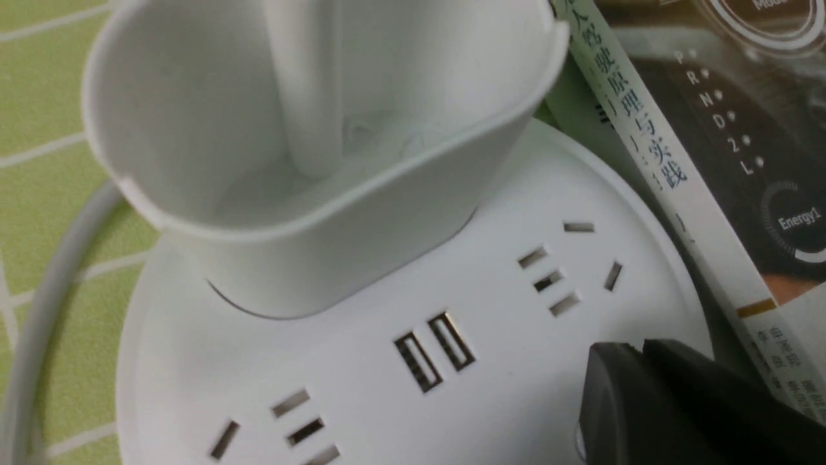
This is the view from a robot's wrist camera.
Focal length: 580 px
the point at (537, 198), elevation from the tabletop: 22 mm
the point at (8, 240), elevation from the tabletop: 0 mm
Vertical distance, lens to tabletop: 151 mm
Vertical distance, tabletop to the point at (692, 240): 18 mm
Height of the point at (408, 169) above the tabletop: 80 mm
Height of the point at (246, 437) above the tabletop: 26 mm
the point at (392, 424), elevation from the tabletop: 25 mm
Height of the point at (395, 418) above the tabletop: 25 mm
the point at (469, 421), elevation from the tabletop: 24 mm
